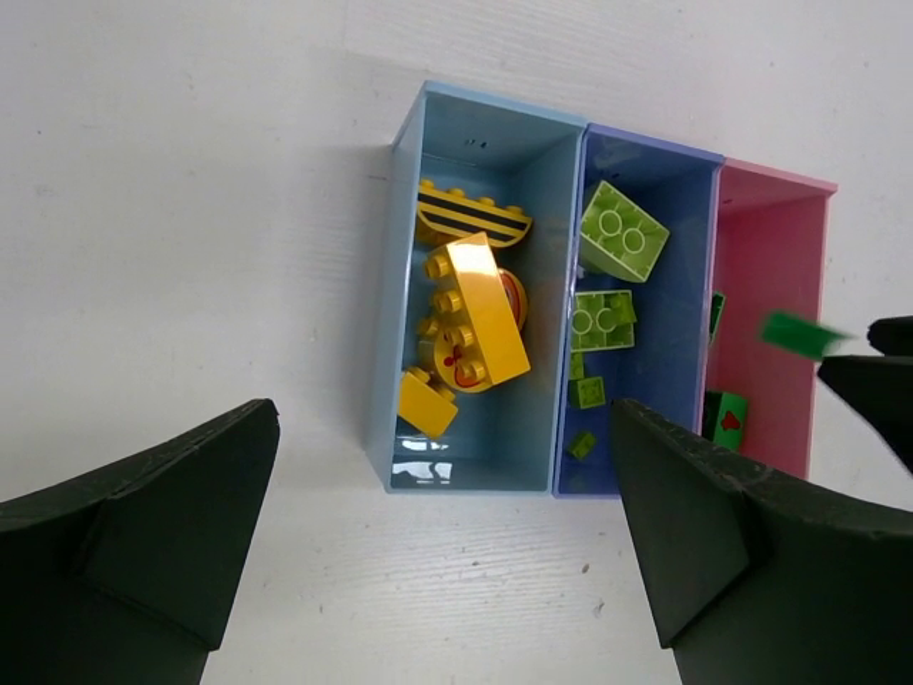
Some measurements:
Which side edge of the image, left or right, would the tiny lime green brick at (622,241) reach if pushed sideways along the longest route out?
Left.
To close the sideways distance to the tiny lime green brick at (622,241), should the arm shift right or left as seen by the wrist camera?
Right.
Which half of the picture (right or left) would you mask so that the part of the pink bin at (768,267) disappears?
Right.
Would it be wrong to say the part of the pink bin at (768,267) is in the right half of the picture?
No.
